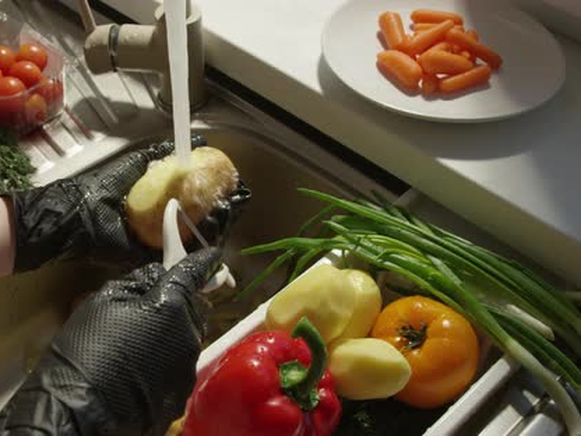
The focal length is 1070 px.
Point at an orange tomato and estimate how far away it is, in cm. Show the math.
Location: (430, 348)
Edge pixels: (402, 298), (456, 397)
Size in pixels = sqrt((456 - 402)^2 + (397 - 298)^2) = 113 px
Actual size: about 7.8 cm
Distance from the camera = focal length * actual size / size in pixels = 1070 * 7.8 / 113 = 73.9 cm
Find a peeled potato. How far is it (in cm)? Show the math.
Location: (180, 187)
Edge pixels: (129, 222), (232, 162)
Size in pixels = sqrt((232 - 129)^2 + (222 - 162)^2) = 119 px
Actual size: about 9.4 cm
Distance from the camera = focal length * actual size / size in pixels = 1070 * 9.4 / 119 = 84.5 cm
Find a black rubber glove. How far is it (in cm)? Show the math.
Location: (97, 214)
Edge pixels: (16, 231), (242, 186)
Size in pixels = sqrt((242 - 16)^2 + (231 - 186)^2) = 230 px
Actual size: about 18.0 cm
Distance from the camera = focal length * actual size / size in pixels = 1070 * 18.0 / 230 = 83.7 cm
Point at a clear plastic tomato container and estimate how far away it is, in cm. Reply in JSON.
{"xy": [21, 101], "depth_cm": 92.1}
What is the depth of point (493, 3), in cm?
91.4
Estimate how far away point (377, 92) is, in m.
0.846
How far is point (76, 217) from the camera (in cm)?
82.4
